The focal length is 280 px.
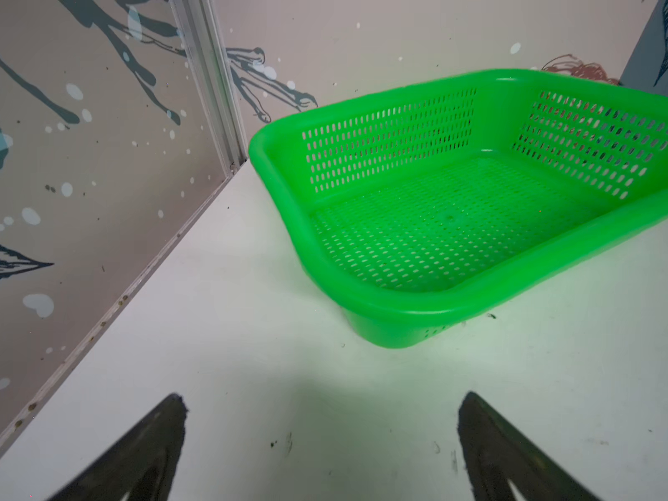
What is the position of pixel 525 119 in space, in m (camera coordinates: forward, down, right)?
(0.372, -0.158, 0.244)

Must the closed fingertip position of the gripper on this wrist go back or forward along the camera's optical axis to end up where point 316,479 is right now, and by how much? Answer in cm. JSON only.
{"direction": "forward", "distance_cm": 7.1}

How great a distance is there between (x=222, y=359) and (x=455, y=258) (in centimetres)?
22.4

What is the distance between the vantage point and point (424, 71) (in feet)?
1.30

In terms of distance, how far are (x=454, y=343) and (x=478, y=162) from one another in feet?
0.91

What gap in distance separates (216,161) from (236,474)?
44.3cm

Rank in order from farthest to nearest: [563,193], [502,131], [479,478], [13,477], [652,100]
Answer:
[502,131] → [563,193] → [652,100] → [13,477] → [479,478]

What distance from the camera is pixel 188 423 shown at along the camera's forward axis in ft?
0.62

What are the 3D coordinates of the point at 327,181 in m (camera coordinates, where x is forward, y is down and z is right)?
(0.344, -0.079, -0.009)

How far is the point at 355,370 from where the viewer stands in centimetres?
20.9

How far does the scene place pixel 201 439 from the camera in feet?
0.59

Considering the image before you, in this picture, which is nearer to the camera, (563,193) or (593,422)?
(593,422)

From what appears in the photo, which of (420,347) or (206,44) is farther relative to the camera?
(206,44)

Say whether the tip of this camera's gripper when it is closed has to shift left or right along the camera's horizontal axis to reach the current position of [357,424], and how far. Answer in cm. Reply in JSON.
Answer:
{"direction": "right", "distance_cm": 2.1}

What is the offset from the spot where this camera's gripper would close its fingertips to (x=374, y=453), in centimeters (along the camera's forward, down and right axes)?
(7.9, 6.6, 3.0)

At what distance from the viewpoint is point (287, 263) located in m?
0.29

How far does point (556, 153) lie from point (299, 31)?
0.36 m

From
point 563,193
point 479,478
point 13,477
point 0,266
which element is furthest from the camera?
point 563,193

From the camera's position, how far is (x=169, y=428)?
8.4cm

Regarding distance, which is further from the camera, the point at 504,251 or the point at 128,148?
the point at 128,148

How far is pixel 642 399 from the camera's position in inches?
7.54

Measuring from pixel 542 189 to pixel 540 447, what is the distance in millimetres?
278

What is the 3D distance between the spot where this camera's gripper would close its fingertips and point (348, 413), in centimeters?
10.9

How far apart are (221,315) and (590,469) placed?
0.26 metres

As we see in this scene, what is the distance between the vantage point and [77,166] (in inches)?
10.53

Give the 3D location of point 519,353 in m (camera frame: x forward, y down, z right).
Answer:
(0.214, 0.070, 0.134)

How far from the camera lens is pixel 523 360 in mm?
211
